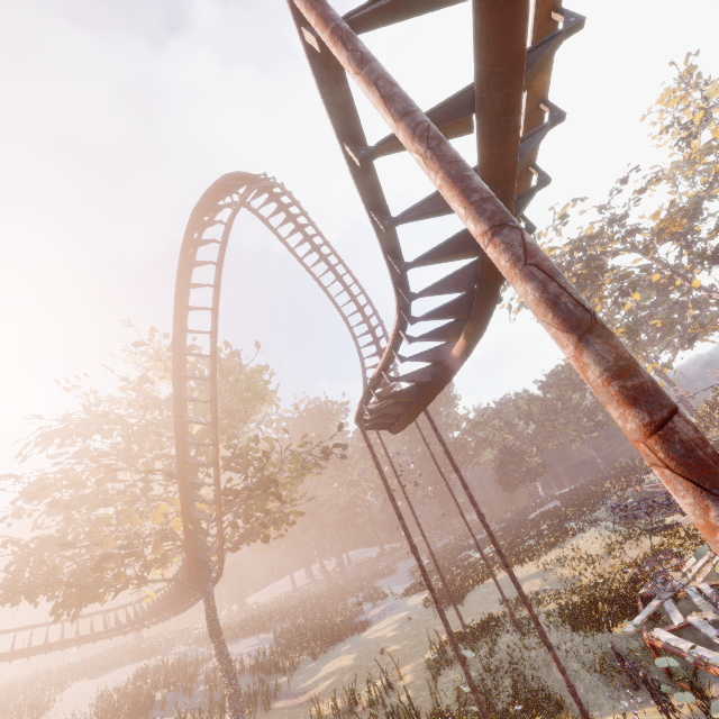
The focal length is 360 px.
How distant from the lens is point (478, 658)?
1404 cm

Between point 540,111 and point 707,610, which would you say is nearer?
point 540,111

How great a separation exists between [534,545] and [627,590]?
1410 centimetres

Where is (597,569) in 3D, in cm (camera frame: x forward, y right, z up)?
(1866, 1233, -1087)

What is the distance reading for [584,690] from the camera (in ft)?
36.4

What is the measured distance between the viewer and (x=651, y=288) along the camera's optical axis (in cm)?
5434

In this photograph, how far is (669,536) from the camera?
19.5 metres

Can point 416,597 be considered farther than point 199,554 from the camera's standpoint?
Yes

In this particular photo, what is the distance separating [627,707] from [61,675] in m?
46.2

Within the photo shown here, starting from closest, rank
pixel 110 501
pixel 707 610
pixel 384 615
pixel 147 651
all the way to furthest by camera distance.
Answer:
pixel 707 610 → pixel 110 501 → pixel 384 615 → pixel 147 651

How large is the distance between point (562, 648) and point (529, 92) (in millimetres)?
16400

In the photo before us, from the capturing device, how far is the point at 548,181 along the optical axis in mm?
4652

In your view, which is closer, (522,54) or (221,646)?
(522,54)

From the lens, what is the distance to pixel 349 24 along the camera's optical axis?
2475 millimetres

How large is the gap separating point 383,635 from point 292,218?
26.7 m

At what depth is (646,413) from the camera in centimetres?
105

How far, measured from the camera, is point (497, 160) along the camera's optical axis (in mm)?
3158

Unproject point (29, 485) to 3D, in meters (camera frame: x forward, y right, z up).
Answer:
(14.11, -12.94, -4.96)

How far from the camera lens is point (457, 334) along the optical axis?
23.0 ft

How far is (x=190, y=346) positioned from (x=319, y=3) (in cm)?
1877

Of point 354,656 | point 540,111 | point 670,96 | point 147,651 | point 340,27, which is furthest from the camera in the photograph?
point 670,96

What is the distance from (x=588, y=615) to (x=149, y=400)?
21.9 metres

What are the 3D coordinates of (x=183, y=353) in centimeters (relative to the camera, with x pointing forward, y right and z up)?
(1392, -681, 24)
